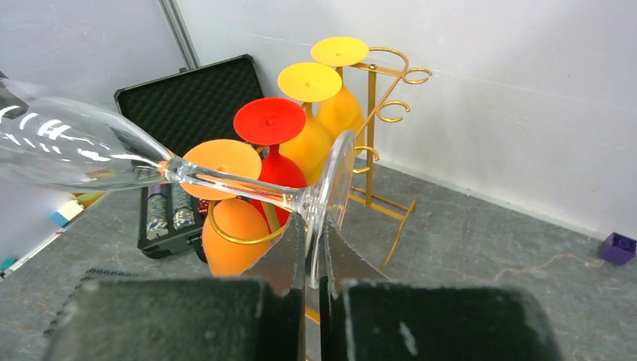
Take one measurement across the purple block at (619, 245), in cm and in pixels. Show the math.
True size ≈ 4.7 cm
Opposite edges: (613, 262), (623, 235)
Size in pixels = √((623 - 613)² + (262 - 235)²) = 29 px
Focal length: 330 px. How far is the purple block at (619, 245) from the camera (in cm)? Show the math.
Distance = focal length · true size / size in pixels = 330 · 4.7 / 29 = 53.5 cm
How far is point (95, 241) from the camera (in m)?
0.693
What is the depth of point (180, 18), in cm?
84.3
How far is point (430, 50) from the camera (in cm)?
55.6
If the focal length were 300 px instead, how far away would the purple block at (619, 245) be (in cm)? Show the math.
Distance = focal length · true size / size in pixels = 300 · 4.7 / 29 = 48.6 cm
